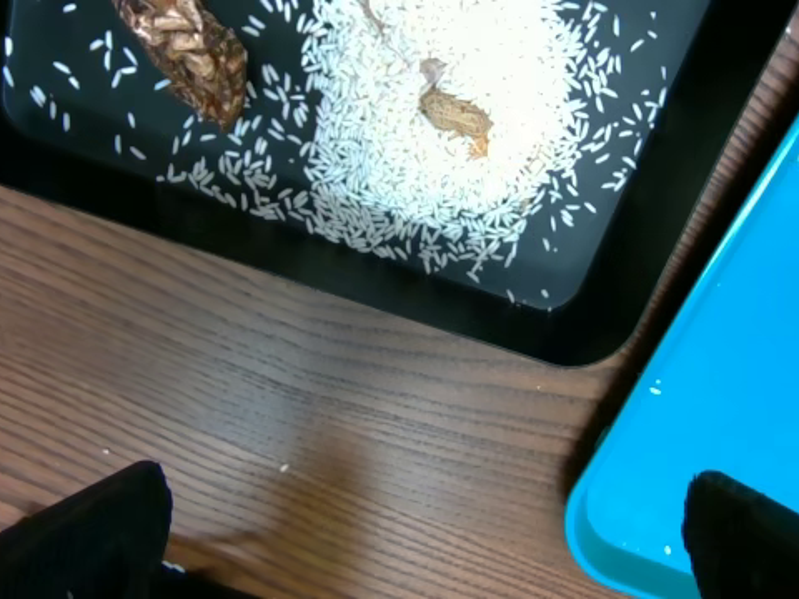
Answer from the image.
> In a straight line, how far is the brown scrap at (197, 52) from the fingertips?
about 16.5cm
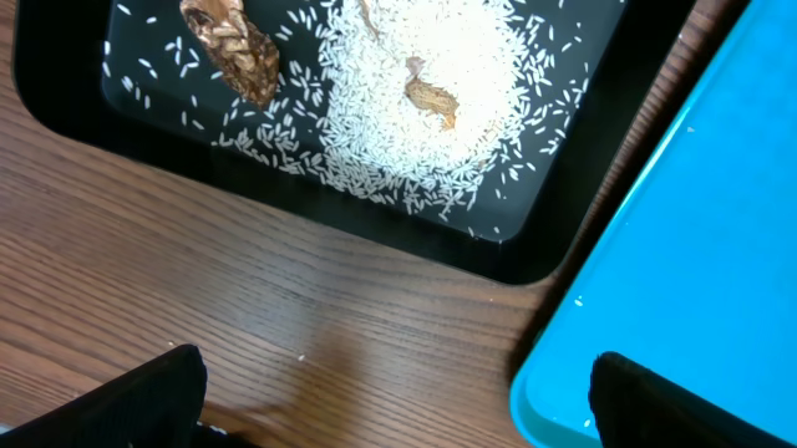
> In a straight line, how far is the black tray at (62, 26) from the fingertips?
about 21.7cm
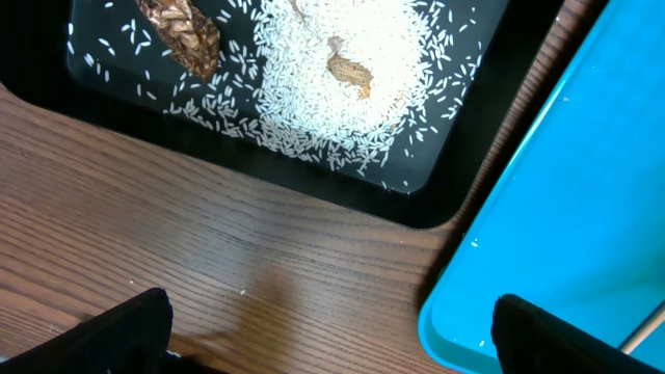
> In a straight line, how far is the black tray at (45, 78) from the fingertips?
about 21.6cm
